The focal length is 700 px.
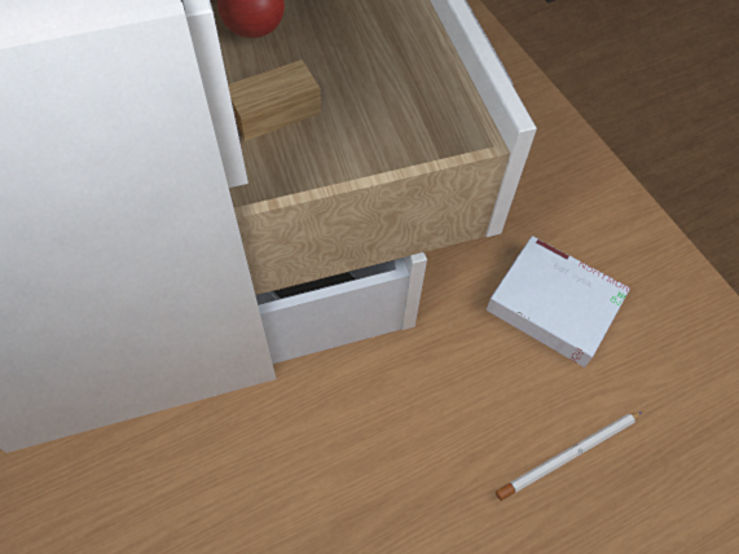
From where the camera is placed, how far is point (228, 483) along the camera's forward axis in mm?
589

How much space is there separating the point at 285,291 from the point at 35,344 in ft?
0.80

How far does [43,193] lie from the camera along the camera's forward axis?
0.34 metres

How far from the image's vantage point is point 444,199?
48.2 cm

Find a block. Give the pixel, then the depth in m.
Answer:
(275, 100), 0.566 m

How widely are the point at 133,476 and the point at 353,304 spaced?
0.767ft

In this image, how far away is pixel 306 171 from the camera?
56.9 cm

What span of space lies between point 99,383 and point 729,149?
6.225ft

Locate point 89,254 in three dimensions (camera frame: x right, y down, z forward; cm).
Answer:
(-15.9, -1.3, 39.4)

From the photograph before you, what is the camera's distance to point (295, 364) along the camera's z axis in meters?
0.64

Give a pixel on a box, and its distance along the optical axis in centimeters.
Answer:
(558,300), 65.0 centimeters

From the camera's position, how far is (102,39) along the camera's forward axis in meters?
0.28

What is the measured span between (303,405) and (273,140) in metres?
0.23

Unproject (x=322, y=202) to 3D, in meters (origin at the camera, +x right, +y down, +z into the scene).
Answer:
(-0.030, -0.047, 0.441)

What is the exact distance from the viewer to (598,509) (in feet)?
1.93

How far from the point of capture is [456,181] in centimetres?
46.7

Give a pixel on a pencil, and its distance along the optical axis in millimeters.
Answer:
(566, 456), 599 millimeters
